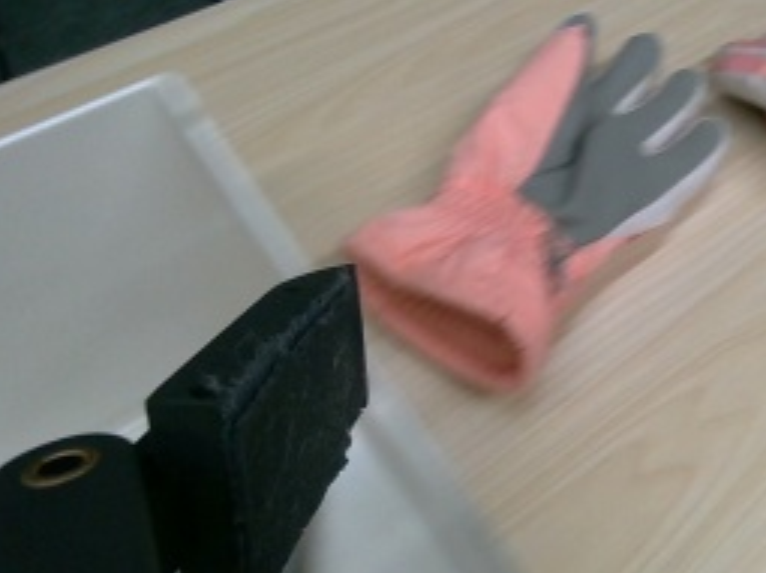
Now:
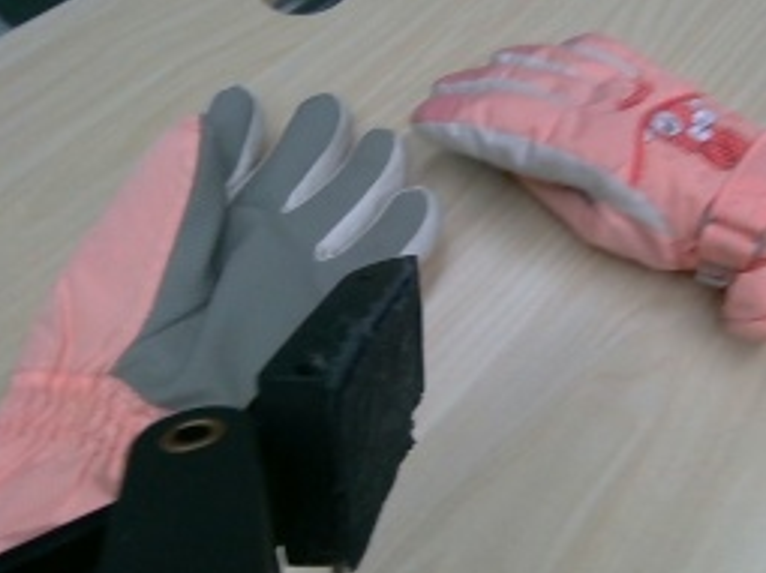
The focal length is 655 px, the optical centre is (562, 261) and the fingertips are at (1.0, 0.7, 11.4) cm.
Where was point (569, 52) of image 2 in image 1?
out of view
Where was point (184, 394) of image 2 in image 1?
[570, 217]
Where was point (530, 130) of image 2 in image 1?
out of view
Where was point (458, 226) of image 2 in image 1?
[730, 156]
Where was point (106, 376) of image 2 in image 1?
[514, 192]
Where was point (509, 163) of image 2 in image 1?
out of view
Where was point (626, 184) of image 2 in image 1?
out of view
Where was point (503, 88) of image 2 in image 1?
out of view
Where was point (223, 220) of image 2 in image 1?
[588, 108]
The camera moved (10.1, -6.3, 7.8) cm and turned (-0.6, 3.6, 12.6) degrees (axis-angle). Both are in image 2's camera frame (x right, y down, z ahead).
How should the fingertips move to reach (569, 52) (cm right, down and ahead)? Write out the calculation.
In image 1: out of view, so can't triangulate
Depth ≈ 30.7 cm
Right of the camera = (x − centre x) × depth / focal length = (569 − 562) × 30.7 / 655 = 0.3 cm
Down from the camera = (y − centre y) × depth / focal length = (52 − 261) × 30.7 / 655 = -9.8 cm
Offset = (right, down, depth) − fingertips = (0.3, -9.8, 30.7) − (1.0, 0.7, 11.4) = (-0.7, -10.5, 19.3) cm
Between the fingers? no
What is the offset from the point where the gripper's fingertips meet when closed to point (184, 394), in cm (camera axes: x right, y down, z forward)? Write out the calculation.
In image 1: (570, 217)
Lens distortion: small
Corrected for the turn = (570, 217) rotated by (0.6, -3.6, -12.6) degrees = (519, 214)
Disparity in x = 519 − 184 = 335 px
Pixels from centre = 519 − 562 = -43 px
Depth = (focal length × move right − pixels from centre × move ahead) / disparity = (655 × 10.1 − (-43) × 7.8) / 335 = (6615.5 − (-335.4)) / 335 = 6950.9 / 335 = 20.7 cm
Right of the camera = (x − centre x) × depth / focal length = (184 − 562) × 20.7 / 655 = -11.9 cm
Down from the camera = (y − centre y) × depth / focal length = (394 − 261) × 20.7 / 655 = 4.2 cm
Offset = (right, down, depth) − fingertips = (-11.9, 4.2, 20.7) − (1.0, 0.7, 11.4) = (-12.9, 3.5, 9.3) cm
Between the fingers? no
